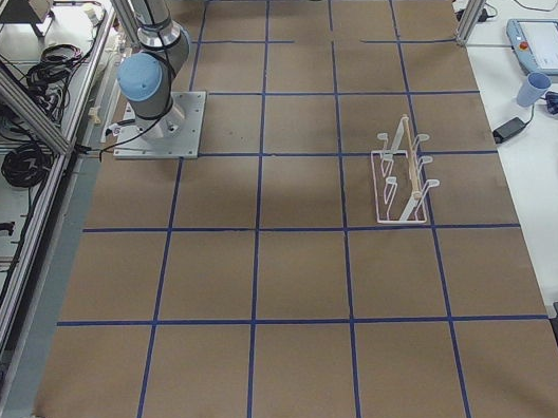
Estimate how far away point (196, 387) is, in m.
0.880
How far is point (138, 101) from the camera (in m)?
1.052
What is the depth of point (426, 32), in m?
1.446
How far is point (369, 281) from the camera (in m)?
0.996
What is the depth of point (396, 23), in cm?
146.9
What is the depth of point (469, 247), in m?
1.032
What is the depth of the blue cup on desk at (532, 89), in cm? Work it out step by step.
Opposite edges: (519, 104), (544, 74)
True size: about 12.7 cm
Apparent size = sqrt((544 - 519)^2 + (104 - 74)^2) = 39 px
Focal length: about 390 px
Distance from the camera = focal length * true size / apparent size = 390 * 12.7 / 39 = 127.0 cm
